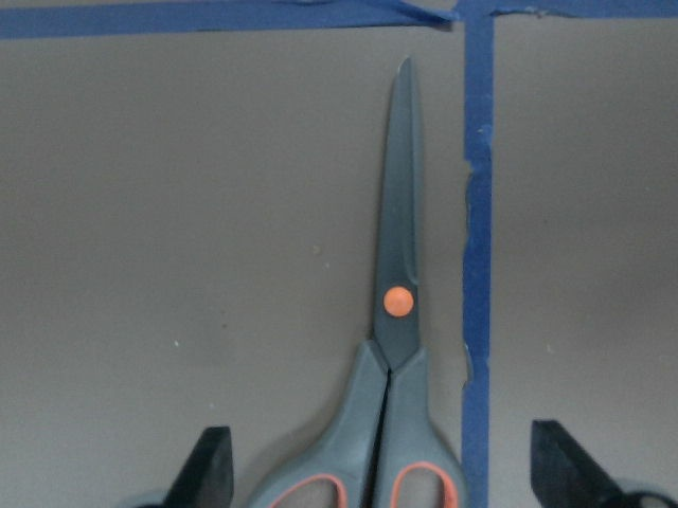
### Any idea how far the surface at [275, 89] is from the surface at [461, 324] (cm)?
approx 10.5 cm

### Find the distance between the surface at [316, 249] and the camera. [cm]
It's about 17.4 cm away.

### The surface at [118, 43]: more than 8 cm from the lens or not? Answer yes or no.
yes

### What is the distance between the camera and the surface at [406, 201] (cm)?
Somewhere near 16.9 cm.

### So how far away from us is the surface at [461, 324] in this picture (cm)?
Approximately 17.7 cm.

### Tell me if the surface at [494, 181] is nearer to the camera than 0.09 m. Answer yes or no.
no

